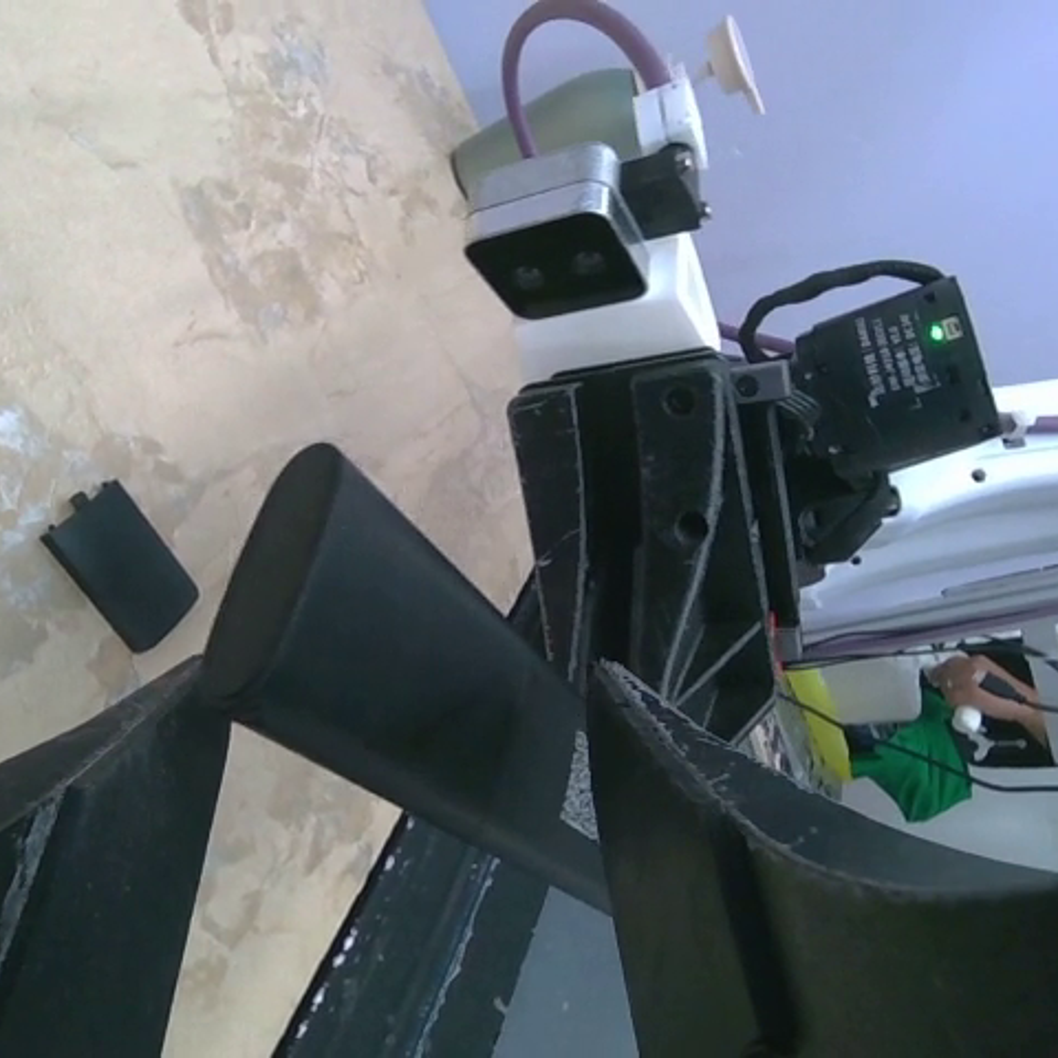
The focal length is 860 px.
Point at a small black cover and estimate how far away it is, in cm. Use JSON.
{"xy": [109, 545], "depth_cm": 30.9}
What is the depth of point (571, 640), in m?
0.222
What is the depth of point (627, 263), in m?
0.229
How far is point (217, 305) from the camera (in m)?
0.395
